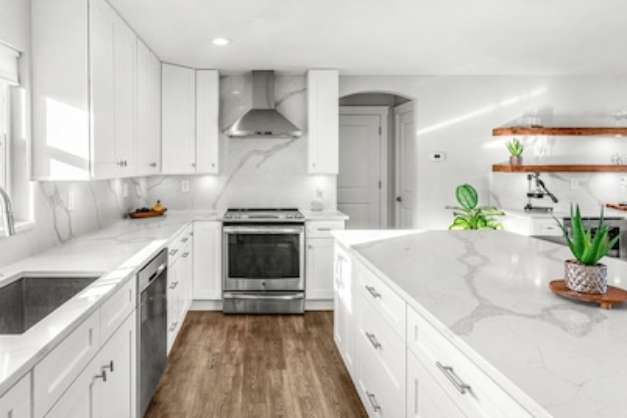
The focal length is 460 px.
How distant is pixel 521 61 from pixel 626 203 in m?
2.17

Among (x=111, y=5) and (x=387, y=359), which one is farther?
(x=111, y=5)

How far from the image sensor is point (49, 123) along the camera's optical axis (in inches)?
87.5

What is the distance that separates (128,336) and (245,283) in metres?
2.07

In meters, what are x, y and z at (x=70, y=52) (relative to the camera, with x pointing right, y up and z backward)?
(-1.28, 0.83, -2.22)

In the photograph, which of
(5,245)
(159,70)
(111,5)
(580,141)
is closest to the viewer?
(5,245)

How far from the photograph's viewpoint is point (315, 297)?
429 cm

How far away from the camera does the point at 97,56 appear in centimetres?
236

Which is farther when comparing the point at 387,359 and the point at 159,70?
the point at 159,70

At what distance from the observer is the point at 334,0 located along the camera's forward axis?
263 cm

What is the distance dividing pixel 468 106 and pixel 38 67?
422 centimetres

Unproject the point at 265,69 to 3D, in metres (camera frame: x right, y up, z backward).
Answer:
(-0.48, 1.39, -4.40)

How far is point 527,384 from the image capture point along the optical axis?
1035 mm

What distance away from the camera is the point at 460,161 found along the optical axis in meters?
5.13

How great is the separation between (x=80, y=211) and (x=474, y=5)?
2.82 metres

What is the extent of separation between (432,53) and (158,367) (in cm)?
326

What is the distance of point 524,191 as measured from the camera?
5206 millimetres

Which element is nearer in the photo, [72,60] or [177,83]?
[72,60]

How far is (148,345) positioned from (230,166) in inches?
104

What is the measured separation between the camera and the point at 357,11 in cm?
284

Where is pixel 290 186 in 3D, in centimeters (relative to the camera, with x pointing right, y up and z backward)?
(-26, 25, -484)

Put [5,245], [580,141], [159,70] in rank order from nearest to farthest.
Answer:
[5,245], [159,70], [580,141]

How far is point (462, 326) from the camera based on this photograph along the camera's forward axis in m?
1.36
